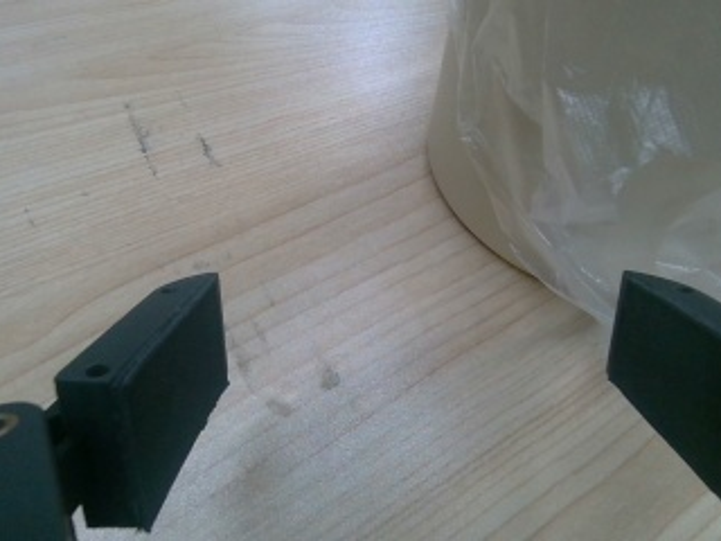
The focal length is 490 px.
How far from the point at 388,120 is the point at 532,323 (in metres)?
0.103

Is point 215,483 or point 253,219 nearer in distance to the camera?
point 215,483

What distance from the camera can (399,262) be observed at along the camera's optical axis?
0.560ft

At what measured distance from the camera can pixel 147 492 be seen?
0.227 ft

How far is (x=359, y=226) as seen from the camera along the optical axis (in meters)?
0.178

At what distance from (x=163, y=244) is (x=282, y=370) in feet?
0.205

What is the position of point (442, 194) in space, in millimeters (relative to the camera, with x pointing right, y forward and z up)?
(32, 187, 29)

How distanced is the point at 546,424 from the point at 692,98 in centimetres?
9.5

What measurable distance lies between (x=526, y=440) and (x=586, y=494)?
0.021m

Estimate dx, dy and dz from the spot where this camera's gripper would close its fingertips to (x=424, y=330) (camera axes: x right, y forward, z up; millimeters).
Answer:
(10, 45, -12)

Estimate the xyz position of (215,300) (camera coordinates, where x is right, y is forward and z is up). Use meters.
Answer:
(-0.027, 0.092, -0.006)

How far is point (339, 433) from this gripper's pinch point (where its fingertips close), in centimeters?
5.0

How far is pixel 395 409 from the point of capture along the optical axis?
0.144 metres

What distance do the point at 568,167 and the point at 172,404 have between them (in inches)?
3.76

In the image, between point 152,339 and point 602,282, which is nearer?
point 152,339

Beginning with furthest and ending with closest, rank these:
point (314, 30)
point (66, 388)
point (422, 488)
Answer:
point (314, 30)
point (422, 488)
point (66, 388)

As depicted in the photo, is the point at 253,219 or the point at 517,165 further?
the point at 253,219

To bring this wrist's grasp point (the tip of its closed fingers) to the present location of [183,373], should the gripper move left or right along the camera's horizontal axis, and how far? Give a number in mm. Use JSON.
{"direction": "left", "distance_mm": 40}

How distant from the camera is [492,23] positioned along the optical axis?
0.113 metres

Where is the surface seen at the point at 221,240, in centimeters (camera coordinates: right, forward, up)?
(-4.8, 17.1, 1.1)

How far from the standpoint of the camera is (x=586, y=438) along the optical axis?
143 mm

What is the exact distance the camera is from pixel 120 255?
165 mm

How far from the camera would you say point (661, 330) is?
8.3 cm

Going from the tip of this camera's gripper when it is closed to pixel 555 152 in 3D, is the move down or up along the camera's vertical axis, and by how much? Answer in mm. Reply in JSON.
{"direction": "up", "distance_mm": 35}

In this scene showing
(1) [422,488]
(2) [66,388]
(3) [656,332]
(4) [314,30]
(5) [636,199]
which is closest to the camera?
(2) [66,388]

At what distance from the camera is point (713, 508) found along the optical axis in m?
0.135

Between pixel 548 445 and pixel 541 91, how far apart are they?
0.098 meters
